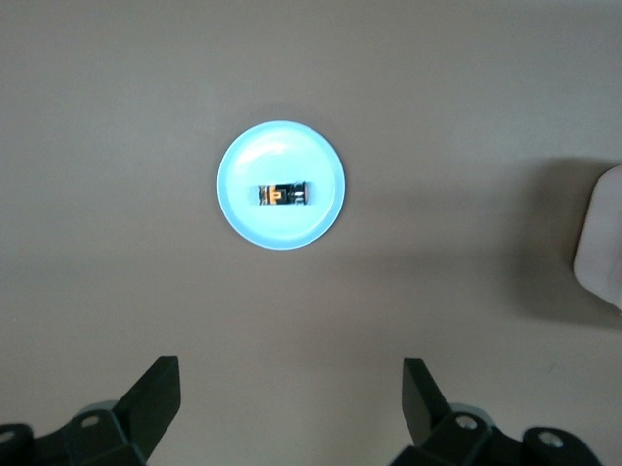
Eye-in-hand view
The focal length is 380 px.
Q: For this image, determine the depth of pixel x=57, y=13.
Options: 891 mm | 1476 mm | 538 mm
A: 538 mm
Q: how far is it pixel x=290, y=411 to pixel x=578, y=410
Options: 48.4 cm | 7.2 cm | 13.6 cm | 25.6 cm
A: 48.4 cm
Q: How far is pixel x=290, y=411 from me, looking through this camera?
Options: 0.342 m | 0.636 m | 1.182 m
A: 0.636 m
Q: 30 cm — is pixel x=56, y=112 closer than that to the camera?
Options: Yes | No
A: No
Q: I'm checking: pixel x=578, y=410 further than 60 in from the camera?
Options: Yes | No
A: No
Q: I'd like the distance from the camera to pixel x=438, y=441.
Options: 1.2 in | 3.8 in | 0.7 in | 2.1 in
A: 3.8 in
